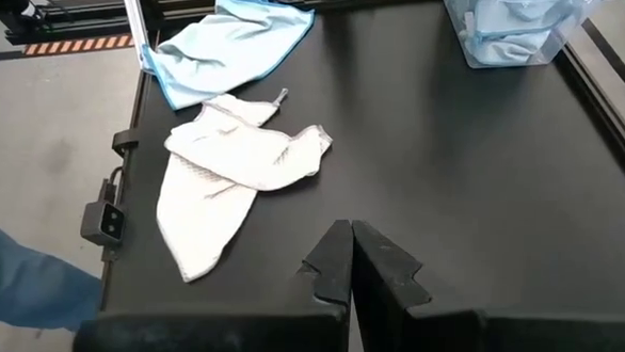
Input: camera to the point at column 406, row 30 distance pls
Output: In this image, the depth of the point at column 406, row 30 is roughly 652mm.
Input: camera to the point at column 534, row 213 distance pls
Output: In this image, the depth of the point at column 534, row 213 is roughly 455mm.
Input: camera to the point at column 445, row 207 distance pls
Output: In this image, the depth of the point at column 445, row 207 is roughly 466mm.
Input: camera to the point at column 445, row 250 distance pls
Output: In this image, the depth of the point at column 445, row 250 is roughly 437mm.
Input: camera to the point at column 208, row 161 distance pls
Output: In this image, the depth of the point at column 208, row 161 is roughly 489mm.
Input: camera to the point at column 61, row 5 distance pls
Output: In this image, the depth of the point at column 61, row 5 is roughly 688mm.
